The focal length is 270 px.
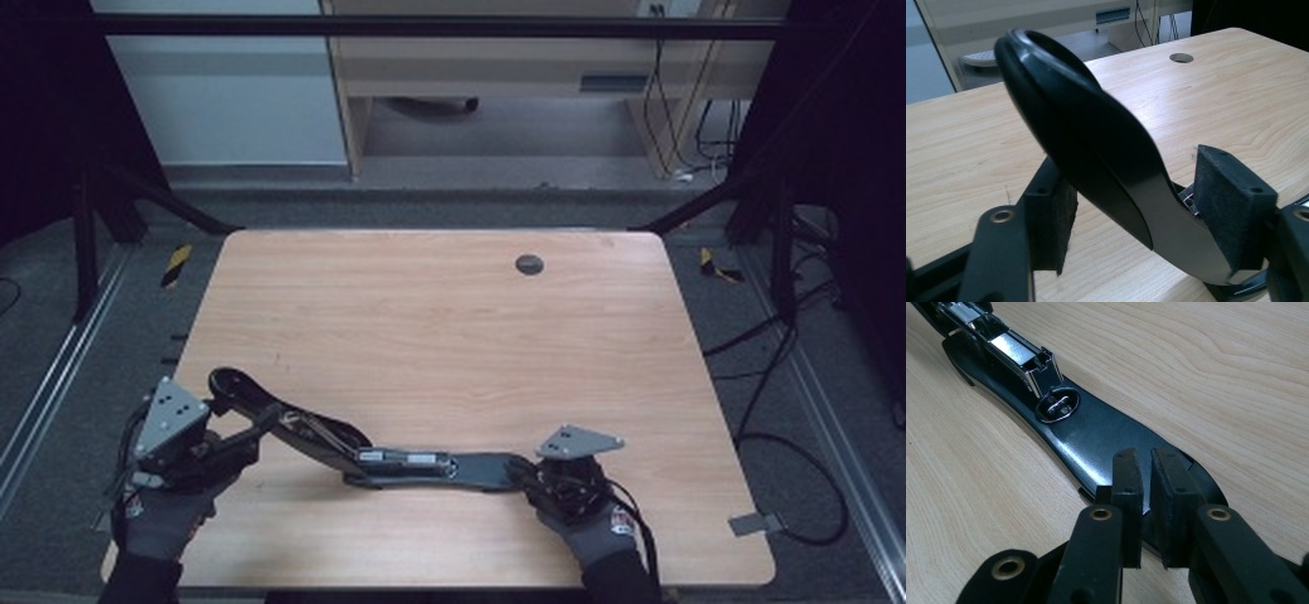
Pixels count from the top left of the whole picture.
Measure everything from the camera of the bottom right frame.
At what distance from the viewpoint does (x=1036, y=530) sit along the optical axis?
14.1 centimetres

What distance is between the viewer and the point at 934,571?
0.138m

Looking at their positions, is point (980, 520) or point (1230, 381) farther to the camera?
point (1230, 381)

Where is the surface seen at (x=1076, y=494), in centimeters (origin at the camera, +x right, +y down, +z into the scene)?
(-1.6, 2.2, 14.8)

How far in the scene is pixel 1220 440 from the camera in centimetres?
15.1

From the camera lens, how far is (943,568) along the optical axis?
138mm

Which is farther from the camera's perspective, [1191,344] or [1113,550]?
[1191,344]

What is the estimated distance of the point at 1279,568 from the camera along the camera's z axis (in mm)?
48

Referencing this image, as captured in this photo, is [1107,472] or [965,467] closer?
[1107,472]

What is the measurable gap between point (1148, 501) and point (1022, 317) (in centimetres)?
22.6

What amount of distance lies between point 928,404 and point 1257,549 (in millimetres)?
231

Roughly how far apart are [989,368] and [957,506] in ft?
0.309

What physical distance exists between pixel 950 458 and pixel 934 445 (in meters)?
0.019

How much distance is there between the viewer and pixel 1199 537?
63mm

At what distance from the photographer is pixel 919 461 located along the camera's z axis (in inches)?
7.07

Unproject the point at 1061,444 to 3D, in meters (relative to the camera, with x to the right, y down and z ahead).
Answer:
(-0.025, -0.004, 0.152)

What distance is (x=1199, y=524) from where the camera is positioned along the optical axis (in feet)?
0.207
